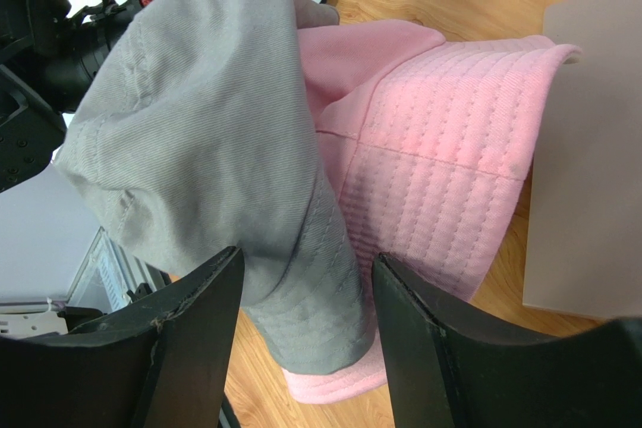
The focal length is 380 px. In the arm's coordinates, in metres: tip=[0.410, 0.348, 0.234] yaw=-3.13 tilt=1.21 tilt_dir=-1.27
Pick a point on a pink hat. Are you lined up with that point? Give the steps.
Pink hat: pixel (426, 104)
Where the gripper would land, going straight down: (304, 256)
Error right in the picture ≈ 0.050 m
Error up in the picture ≈ 0.051 m
Picture right, in the arm's axes = (cos(yaw), sin(yaw)) = (cos(-3.13), sin(-3.13)) = (-1.000, -0.012)
Picture up, in the arm's axes = (-sin(yaw), cos(yaw)) = (0.012, -1.000)
Move = error right * picture right + error up * picture up = 0.050 * (-1.000, -0.012) + 0.051 * (0.012, -1.000) = (-0.049, -0.052) m
Target = tip + move = (0.410, 0.348) + (-0.049, -0.052) = (0.361, 0.296) m
Length of the move = sqrt((-0.049)^2 + (-0.052)^2) = 0.071 m
Lined up (within 0.02 m)? 0.071 >= 0.02, so no
